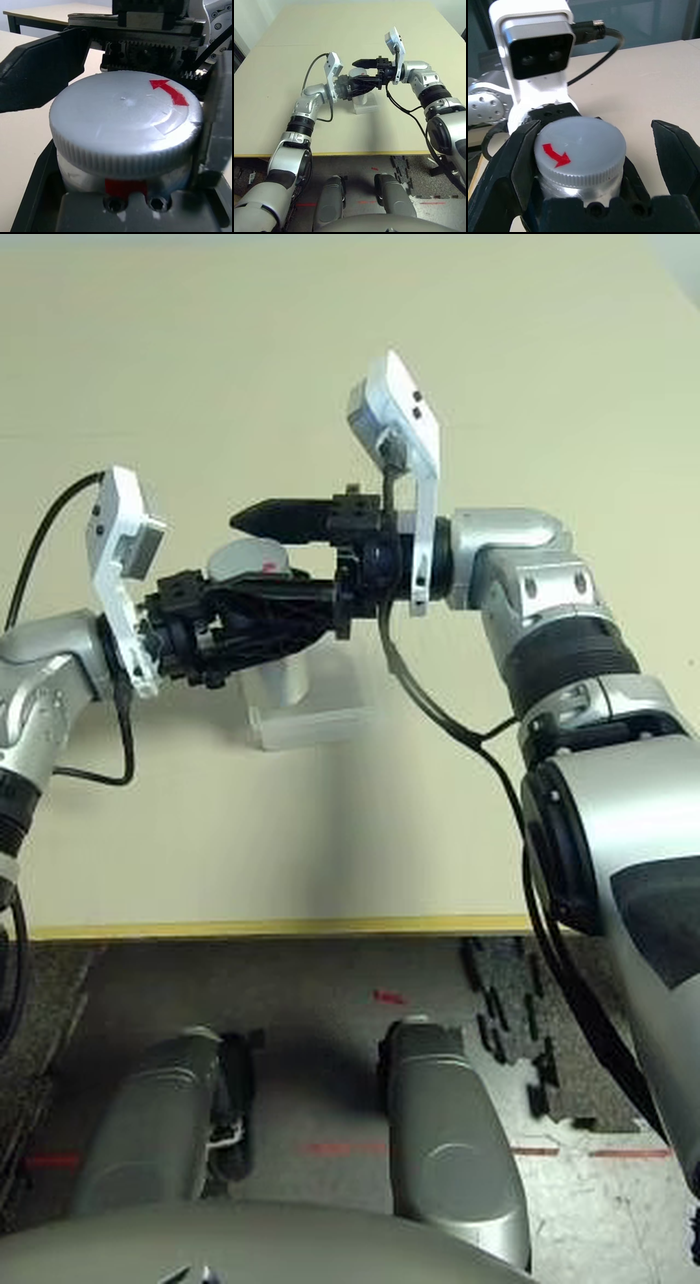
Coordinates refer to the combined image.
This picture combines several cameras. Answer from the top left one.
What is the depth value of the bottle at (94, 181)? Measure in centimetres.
Approx. 6.6 centimetres
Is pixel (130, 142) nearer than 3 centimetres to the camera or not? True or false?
False
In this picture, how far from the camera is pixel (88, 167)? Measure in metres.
Approx. 0.064 metres
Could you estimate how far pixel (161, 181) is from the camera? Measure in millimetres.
Approx. 65 millimetres
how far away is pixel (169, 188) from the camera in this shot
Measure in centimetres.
Approx. 6.7 centimetres
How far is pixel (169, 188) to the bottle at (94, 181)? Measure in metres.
Approx. 0.027 metres
